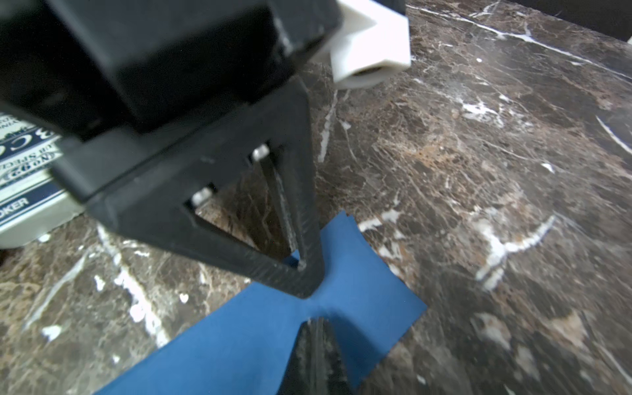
What side-to-side motion aligns the claw with the blue paper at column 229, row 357?
(A) right by 3.7 centimeters
(B) left by 3.7 centimeters
=> (B) left by 3.7 centimeters
From this vantage point, how far off is the blue paper?
(A) 19.0 centimeters
(B) 9.5 centimeters
=> (B) 9.5 centimeters
